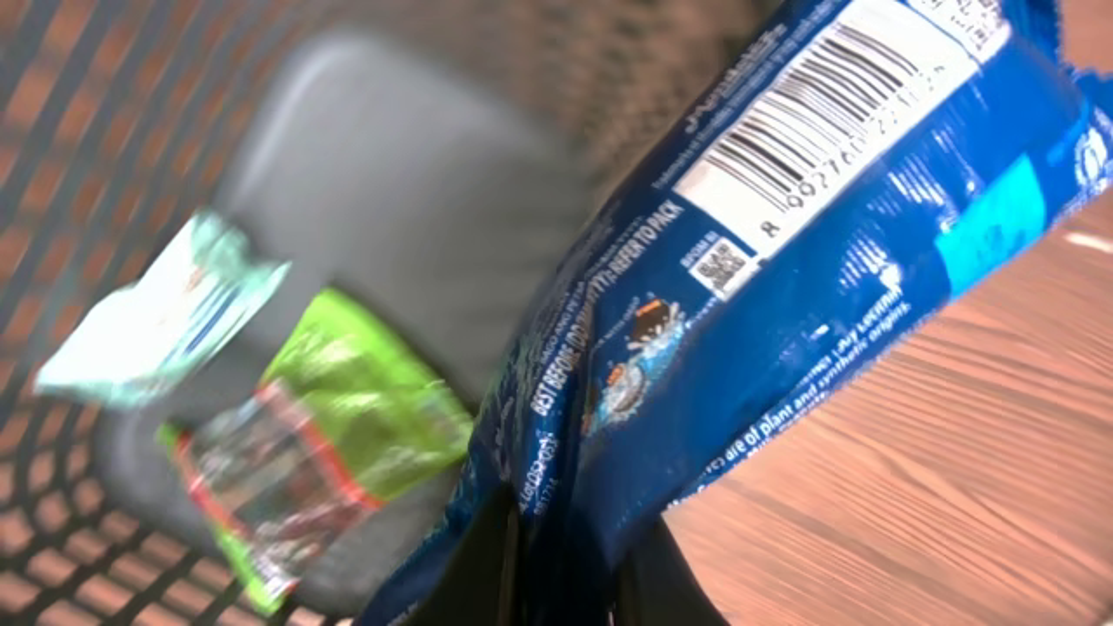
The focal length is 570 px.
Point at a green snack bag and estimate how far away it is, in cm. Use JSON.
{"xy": [350, 428], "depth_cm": 36.9}
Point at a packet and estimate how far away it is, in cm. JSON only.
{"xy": [164, 322], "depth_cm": 32.5}
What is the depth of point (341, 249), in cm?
37.8
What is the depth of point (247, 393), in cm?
38.2
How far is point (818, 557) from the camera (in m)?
0.422
